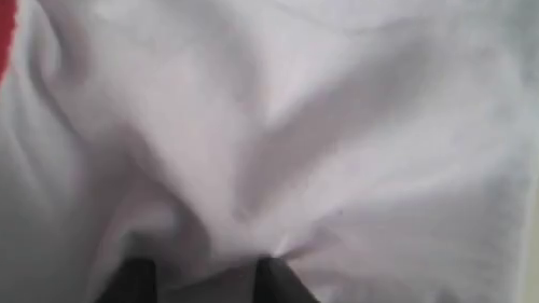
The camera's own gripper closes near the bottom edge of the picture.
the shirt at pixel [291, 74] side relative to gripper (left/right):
right
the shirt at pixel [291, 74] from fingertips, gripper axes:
20 mm to the right / 46 mm up / 24 mm forward
